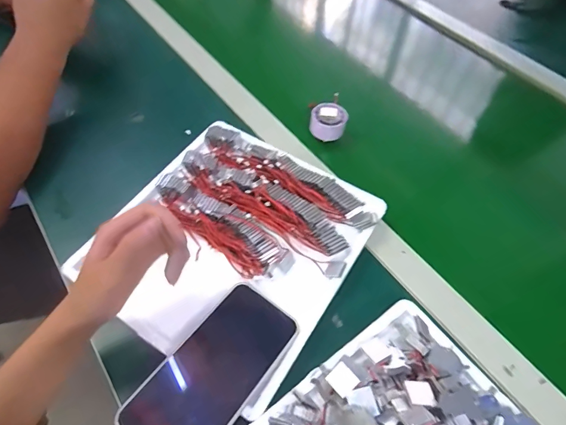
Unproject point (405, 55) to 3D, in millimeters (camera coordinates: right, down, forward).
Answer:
(782, -1007, 2447)

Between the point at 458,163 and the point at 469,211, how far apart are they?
17.3 centimetres

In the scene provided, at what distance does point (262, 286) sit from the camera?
0.371m

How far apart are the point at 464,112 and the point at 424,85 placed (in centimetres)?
29.1

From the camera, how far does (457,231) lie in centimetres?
136.6

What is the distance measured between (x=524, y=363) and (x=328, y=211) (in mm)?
241

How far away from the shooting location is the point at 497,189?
1246 millimetres

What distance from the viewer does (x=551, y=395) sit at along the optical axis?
0.355 m

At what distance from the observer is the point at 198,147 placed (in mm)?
479

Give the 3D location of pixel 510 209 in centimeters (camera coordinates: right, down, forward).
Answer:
(72.1, -1.0, 123.1)

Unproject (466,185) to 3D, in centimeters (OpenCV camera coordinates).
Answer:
(63.6, -9.2, 134.2)

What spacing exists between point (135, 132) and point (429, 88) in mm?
2247

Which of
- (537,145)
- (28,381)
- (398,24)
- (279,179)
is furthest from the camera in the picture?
(398,24)

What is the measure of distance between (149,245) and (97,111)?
1.220 ft

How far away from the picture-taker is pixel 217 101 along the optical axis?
542 millimetres

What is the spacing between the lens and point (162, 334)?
1.156ft

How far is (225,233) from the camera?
1.323ft

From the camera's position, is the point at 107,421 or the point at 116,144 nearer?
the point at 116,144

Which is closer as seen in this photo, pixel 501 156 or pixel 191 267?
pixel 191 267

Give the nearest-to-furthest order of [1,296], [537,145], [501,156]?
[1,296] < [537,145] < [501,156]

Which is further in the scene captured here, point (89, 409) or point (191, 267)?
point (89, 409)

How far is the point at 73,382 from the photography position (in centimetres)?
59.9

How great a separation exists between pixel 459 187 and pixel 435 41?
1.335 meters
